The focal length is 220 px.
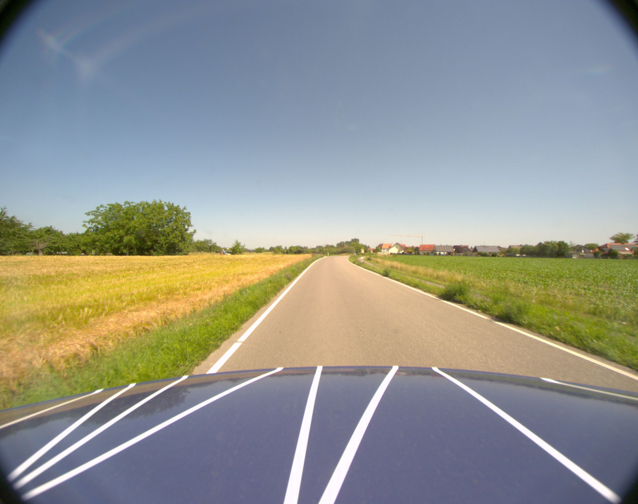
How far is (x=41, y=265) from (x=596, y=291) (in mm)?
48535

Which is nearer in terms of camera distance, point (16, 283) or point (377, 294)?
point (377, 294)

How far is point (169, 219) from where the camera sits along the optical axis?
40219mm

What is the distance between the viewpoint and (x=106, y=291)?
11073 millimetres

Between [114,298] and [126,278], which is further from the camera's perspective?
[126,278]

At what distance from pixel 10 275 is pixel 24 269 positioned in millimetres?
4830

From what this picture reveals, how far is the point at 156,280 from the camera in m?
14.6

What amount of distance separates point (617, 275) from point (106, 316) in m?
41.1

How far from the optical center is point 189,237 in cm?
4284

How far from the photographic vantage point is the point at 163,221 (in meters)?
38.3

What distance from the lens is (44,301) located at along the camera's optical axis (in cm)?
890

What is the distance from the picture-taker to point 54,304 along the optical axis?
8.17 metres

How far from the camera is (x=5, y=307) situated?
314 inches

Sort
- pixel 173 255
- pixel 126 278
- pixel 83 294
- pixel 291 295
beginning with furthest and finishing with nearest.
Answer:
pixel 173 255, pixel 126 278, pixel 83 294, pixel 291 295

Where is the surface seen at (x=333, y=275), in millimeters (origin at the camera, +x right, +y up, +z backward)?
(931, -1459, -15862)

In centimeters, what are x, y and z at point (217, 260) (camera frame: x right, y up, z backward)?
(-1477, -92, -3209)

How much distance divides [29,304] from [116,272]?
36.3ft

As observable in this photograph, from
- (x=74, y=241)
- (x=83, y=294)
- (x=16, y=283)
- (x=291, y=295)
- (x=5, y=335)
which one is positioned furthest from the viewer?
(x=74, y=241)

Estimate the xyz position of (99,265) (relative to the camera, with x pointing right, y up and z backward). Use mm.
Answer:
(-23194, -1139, -23501)

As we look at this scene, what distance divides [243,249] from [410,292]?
5683cm

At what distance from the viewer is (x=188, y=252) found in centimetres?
4213

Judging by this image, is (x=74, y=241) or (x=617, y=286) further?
(x=74, y=241)

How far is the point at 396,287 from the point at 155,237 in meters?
42.3
